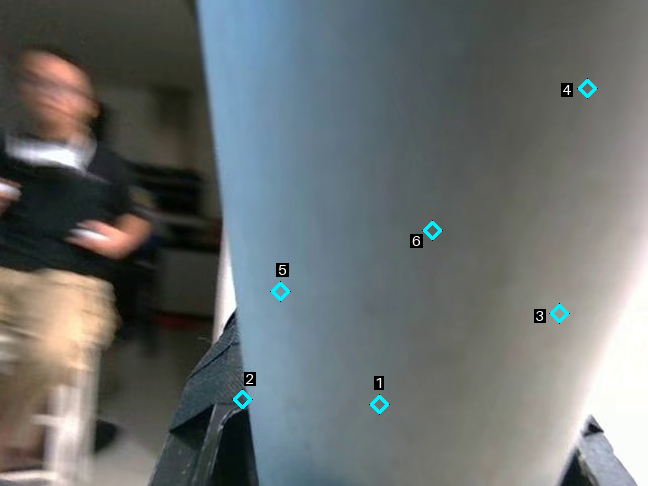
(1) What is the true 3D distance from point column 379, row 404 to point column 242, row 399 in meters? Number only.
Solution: 0.025
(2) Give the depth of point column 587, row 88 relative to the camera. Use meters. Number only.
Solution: 0.038
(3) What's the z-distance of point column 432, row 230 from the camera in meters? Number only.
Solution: 0.043
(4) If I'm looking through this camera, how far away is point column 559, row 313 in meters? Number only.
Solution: 0.048
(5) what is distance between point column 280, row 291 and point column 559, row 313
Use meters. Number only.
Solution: 0.034
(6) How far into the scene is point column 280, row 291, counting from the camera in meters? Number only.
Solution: 0.052
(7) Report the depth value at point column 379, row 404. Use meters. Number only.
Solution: 0.053
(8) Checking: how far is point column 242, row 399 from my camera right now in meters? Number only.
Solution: 0.067
